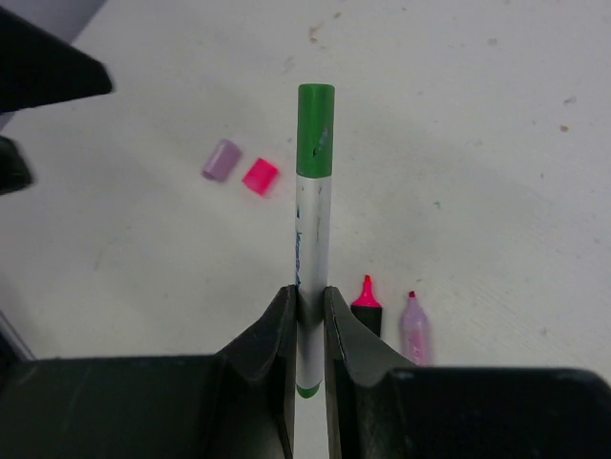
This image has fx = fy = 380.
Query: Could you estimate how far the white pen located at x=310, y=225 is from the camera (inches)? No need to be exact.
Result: Around 5 inches.
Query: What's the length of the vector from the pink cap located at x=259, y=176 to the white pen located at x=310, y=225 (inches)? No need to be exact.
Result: Around 10 inches.
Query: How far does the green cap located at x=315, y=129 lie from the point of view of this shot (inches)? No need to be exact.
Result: Around 5 inches.
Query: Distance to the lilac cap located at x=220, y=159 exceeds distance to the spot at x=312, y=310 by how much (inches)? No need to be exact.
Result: Around 9 inches.
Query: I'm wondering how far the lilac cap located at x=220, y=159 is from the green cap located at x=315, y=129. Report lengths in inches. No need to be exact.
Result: Around 11 inches.
